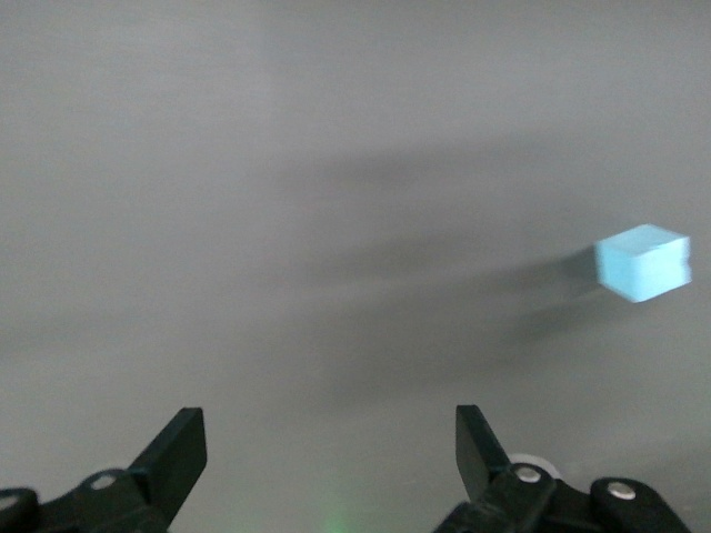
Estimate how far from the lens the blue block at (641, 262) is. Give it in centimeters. It's 46.3 cm away.
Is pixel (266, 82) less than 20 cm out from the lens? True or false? False
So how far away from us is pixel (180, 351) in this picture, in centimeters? That's 47.0 cm.
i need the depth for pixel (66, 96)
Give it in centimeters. Pixel (66, 96) sits about 36.3 cm away.
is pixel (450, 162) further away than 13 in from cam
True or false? True
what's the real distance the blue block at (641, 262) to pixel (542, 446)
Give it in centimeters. approx 30.8 cm
